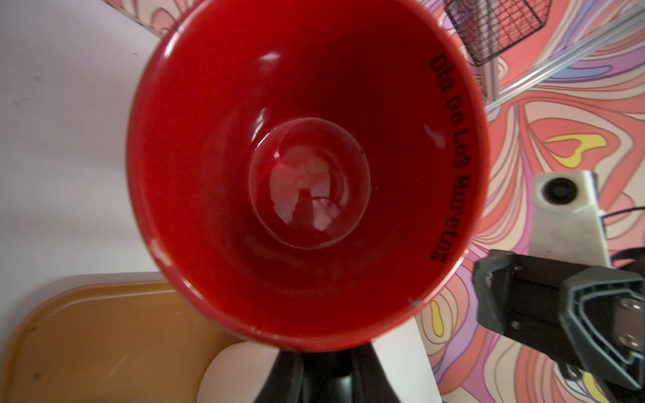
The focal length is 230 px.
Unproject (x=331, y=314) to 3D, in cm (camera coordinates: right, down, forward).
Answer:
(0.2, 3.3, 6.8)

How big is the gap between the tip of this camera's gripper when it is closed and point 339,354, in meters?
0.03

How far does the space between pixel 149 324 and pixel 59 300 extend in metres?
0.06

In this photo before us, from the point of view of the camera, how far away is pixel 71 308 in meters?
0.17

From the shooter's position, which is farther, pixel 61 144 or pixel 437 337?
pixel 437 337

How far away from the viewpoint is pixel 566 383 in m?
0.51

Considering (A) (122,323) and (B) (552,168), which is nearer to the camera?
(A) (122,323)

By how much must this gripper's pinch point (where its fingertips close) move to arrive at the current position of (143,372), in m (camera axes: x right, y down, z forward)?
(-0.149, 0.085, 0.091)

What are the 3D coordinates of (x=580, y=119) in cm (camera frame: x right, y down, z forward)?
(66.8, -19.1, 58.5)

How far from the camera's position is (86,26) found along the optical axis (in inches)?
10.58

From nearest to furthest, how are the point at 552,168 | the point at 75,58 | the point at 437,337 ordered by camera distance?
the point at 75,58 → the point at 552,168 → the point at 437,337

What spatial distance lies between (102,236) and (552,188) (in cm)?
40.6

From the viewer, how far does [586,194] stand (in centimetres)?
18.2

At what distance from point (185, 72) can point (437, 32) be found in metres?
0.07

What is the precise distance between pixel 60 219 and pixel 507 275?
1.236 feet

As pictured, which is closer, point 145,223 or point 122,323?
point 145,223

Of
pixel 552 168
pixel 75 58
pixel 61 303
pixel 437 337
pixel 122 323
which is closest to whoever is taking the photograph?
pixel 61 303

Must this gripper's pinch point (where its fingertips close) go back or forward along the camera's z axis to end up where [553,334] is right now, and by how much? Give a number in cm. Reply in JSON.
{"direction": "forward", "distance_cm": 8.0}

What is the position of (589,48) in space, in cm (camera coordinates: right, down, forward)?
(70.9, -37.5, 60.1)

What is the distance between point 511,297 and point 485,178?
19.7 cm

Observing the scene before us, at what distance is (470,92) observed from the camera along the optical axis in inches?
2.73

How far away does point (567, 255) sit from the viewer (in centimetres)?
18.8

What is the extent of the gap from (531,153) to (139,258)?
87.8cm

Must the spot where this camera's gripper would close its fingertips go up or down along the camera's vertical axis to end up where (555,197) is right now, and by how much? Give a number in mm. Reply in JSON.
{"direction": "up", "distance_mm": 51}

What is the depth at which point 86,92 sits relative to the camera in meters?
0.24

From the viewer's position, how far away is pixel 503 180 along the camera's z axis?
653mm

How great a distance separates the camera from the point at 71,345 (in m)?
0.16
